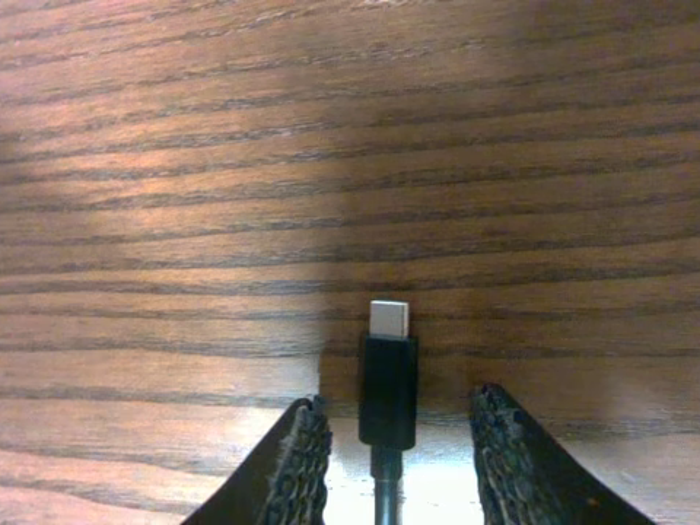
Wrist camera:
### Does point [588, 64] or point [194, 368] sit farther from the camera?
Point [194, 368].

### How much is the distance from point [643, 499] to the connector seen at [390, 393] in inches?
2.2 in.

### For this image, determine the depth of point [311, 43]. Give it in inches.
3.8 in.

### Give me the range from the camera to the connector seen at [390, 393]. Give it in inches.
3.7 in.

### point [129, 290] vs point [643, 499], which is further away
Point [129, 290].

### What's the distance between point [194, 368] and point [129, 290] in inches?
0.9 in.

